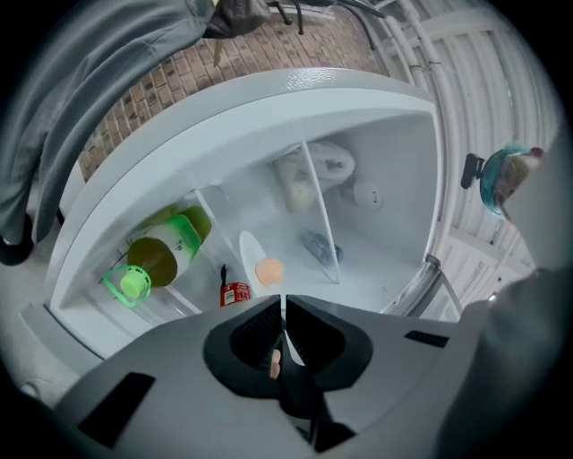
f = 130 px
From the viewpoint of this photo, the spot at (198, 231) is 27 cm away.
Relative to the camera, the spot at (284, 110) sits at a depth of 7 cm.
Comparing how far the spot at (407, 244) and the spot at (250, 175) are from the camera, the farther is the spot at (250, 175).
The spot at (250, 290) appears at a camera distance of 39 cm.
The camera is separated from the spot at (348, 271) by 41 cm.
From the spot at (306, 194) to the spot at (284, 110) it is 37 cm.
